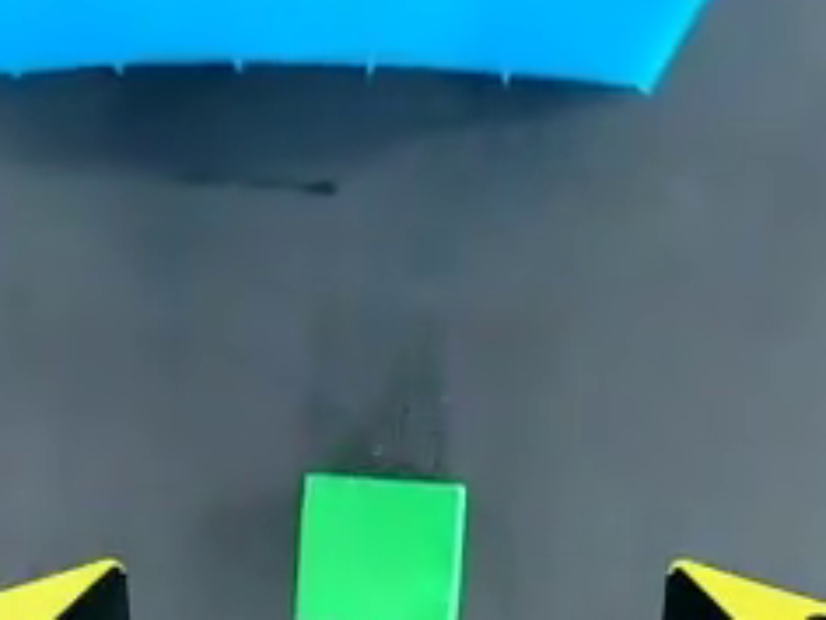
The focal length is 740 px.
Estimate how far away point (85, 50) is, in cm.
16.8
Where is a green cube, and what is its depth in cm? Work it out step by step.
Position in the image: (379, 541)
Edges: (298, 554), (459, 565)
Size in pixels = √((459 − 298)² + (565 − 554)²) = 161 px
True size ≈ 2.8 cm
Distance = focal length × true size ÷ size in pixels = 740 × 2.8 ÷ 161 = 12.9 cm
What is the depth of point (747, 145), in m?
0.177
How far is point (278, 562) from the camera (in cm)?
15.1
